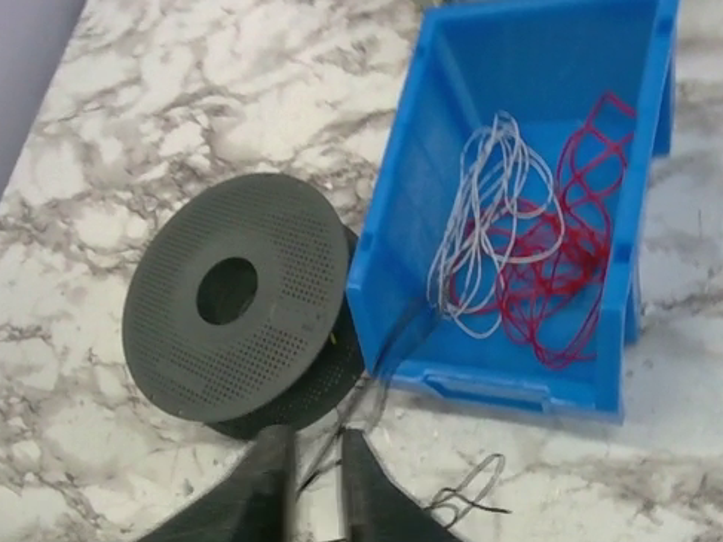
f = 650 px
Turning the picture 90 degrees anticlockwise into portrait, which half would hold the spool @ (242, 355), the bottom or top? -> Bottom.
Drag the spool @ (242, 355) horizontally toward the nearest side edge of the frame. Which of its sides is at the front, right or left? -> Left.
If the blue bin @ (527, 58) must leave the photo by the nearest side, which way does it travel, left or right? -> Right.
Which way should the blue bin @ (527, 58) slide to get farther from the centre of the photo, right or left? -> Right.
